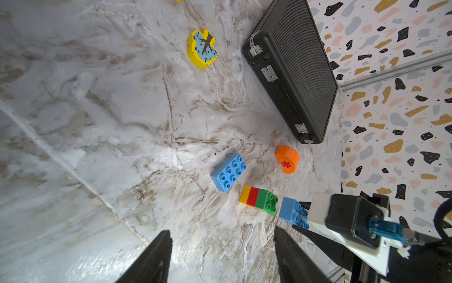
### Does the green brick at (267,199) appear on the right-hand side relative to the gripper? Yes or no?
Yes

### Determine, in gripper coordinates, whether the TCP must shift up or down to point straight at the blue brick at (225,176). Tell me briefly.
You'd move down.

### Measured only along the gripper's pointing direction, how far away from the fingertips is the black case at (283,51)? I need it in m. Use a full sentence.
Measured along the approach axis, the fingertips are short of the black case at (283,51) by 0.289 meters.

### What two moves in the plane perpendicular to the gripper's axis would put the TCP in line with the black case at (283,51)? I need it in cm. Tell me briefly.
It's 11.6 centimeters right and 10.3 centimeters up.

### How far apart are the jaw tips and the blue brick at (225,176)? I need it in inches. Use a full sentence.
The gap from the gripper tips to the blue brick at (225,176) is around 6.4 inches.

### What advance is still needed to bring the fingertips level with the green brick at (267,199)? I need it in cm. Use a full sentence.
For the fingertips to be even with the green brick at (267,199), the arm must advance 14.0 centimeters.

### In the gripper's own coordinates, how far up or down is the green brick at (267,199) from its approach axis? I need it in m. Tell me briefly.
You'd move 0.109 meters down.

